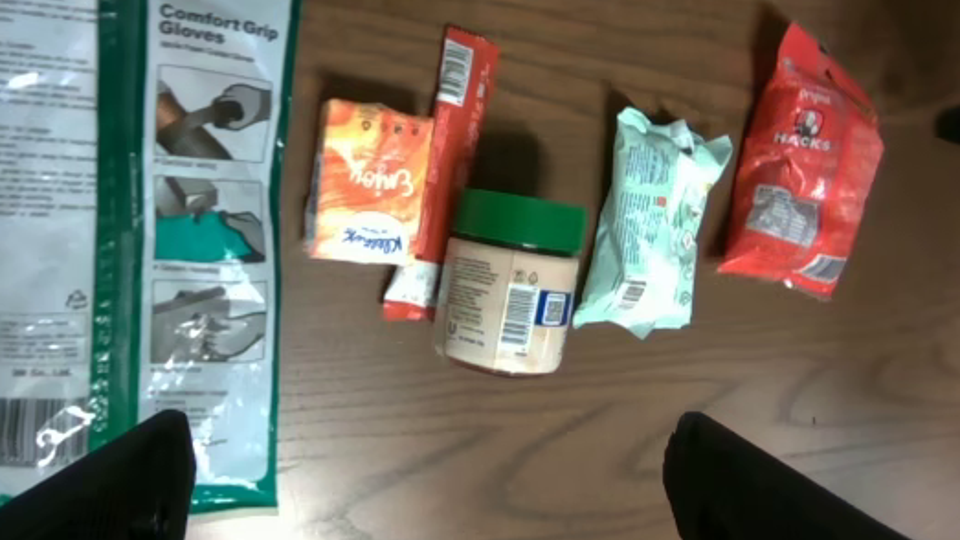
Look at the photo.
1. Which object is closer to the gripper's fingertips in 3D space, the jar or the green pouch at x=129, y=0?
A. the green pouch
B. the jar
B.
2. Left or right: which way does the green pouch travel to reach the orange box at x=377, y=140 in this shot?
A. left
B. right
B.
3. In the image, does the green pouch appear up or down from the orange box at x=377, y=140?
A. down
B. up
B.
